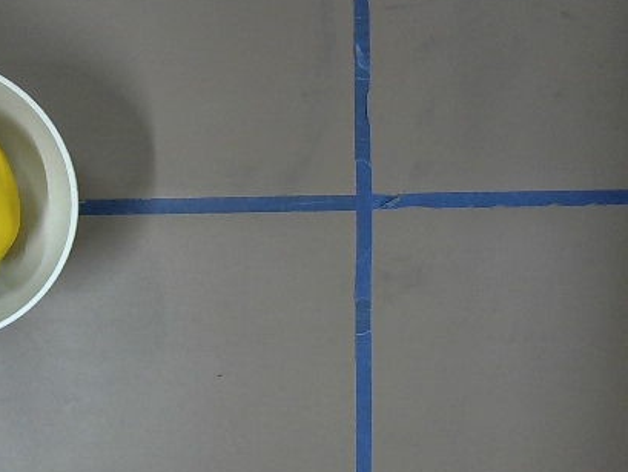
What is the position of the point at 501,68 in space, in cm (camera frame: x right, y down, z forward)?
(11.6, -10.4, 45.7)

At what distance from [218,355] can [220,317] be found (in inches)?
0.98

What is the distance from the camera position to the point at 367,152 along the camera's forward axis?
452mm

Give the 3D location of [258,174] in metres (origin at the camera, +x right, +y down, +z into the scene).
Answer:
(-0.035, -0.038, 0.446)

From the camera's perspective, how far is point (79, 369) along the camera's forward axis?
445mm

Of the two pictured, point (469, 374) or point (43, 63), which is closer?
point (43, 63)

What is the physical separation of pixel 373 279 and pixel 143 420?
174 mm

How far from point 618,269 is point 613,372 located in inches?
2.68

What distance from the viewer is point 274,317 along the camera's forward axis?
45.5 cm

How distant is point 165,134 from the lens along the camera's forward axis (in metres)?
0.439

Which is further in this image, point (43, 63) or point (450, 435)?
point (450, 435)

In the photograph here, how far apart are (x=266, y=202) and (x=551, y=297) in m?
0.195

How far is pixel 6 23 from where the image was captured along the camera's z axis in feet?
1.391

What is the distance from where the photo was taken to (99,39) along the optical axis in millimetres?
430

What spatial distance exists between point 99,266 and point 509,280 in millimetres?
262

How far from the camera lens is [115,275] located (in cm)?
44.3

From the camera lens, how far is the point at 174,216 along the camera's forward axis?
0.444 m

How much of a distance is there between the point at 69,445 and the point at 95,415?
0.026 metres

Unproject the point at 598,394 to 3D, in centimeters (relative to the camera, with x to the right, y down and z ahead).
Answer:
(18.6, 10.4, 48.1)

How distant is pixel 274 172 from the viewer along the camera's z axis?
44.7 cm
